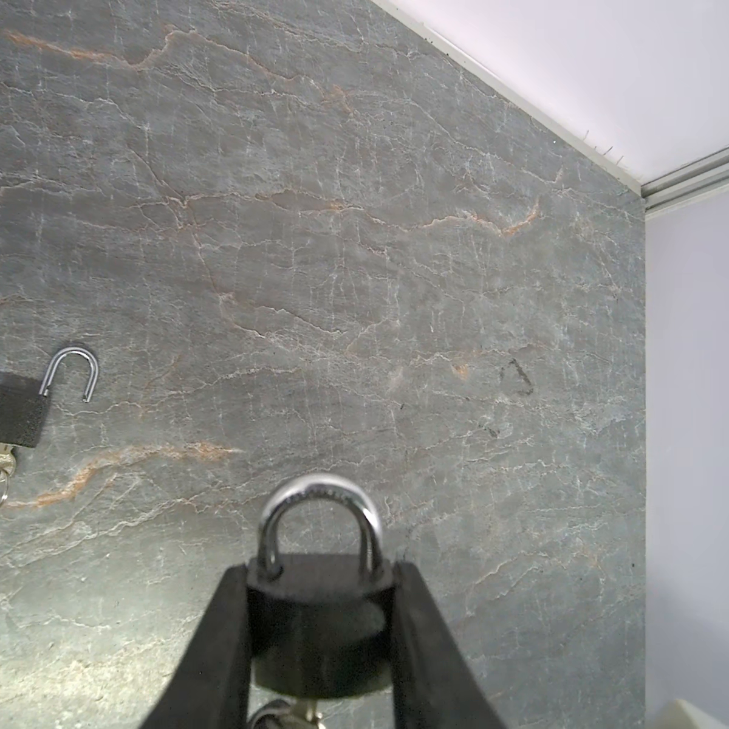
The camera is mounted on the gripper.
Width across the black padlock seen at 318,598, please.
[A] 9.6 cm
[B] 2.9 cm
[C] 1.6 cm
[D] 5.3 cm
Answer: [B]
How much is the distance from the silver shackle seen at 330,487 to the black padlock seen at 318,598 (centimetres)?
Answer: 1.9 cm
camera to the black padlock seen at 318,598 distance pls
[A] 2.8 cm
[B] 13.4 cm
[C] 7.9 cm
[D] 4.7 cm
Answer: [C]
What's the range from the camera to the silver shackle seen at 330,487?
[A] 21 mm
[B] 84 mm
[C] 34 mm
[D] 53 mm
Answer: [B]
